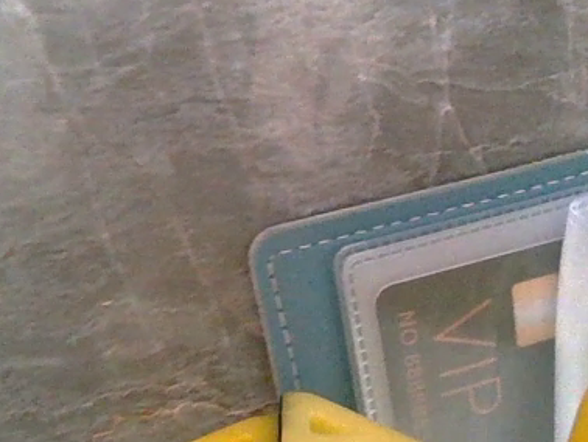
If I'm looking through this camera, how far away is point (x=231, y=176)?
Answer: It's roughly 0.092 metres from the lens.
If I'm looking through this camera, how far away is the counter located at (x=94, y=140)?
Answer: It's roughly 0.087 metres from the lens.
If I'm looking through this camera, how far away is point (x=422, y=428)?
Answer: It's roughly 0.109 metres from the lens.
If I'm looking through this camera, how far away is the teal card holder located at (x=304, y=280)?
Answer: It's roughly 0.099 metres from the lens.
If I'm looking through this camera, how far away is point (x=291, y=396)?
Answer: It's roughly 0.093 metres from the lens.
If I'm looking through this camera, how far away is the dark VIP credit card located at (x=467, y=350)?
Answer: It's roughly 0.108 metres from the lens.
